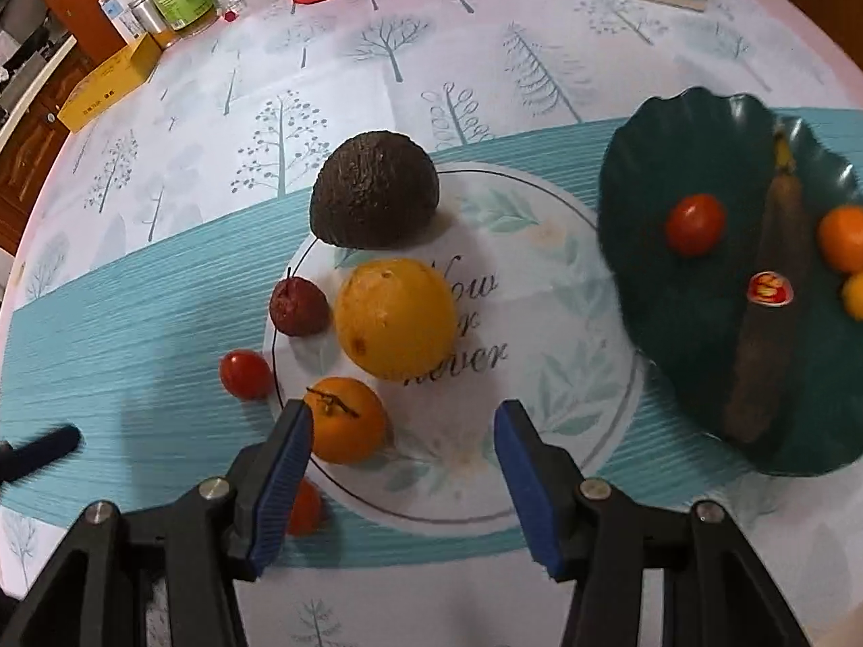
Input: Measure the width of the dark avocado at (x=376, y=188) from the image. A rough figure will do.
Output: approx. 6 cm
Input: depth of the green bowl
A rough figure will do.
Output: approx. 19 cm
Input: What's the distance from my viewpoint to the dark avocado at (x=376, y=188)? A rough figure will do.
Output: approx. 18 cm
